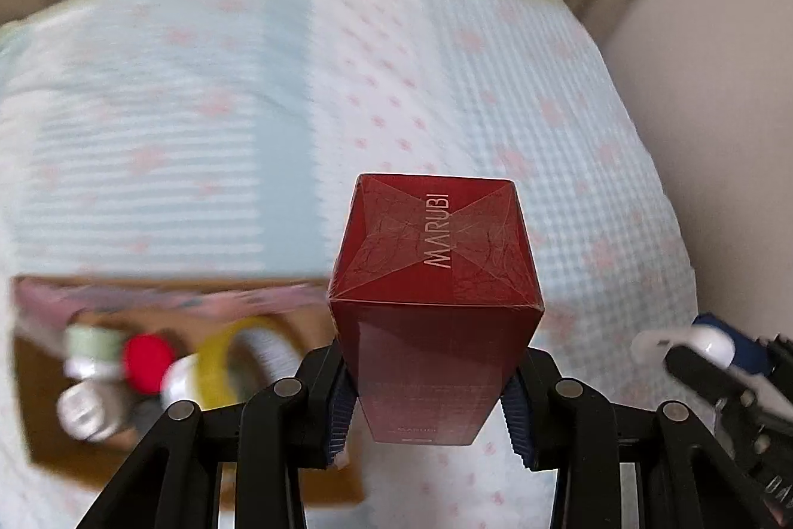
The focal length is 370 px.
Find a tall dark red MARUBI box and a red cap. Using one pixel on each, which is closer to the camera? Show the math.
Tall dark red MARUBI box: at (434, 303), depth ~ 6.9 cm
Red cap: at (148, 363), depth ~ 25.4 cm
Comparison: 6.9 < 25.4
Answer: tall dark red MARUBI box
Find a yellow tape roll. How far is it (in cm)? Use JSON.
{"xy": [231, 356], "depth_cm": 24.9}
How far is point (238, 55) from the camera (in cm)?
44.3
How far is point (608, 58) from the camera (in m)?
0.748
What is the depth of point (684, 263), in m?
0.506
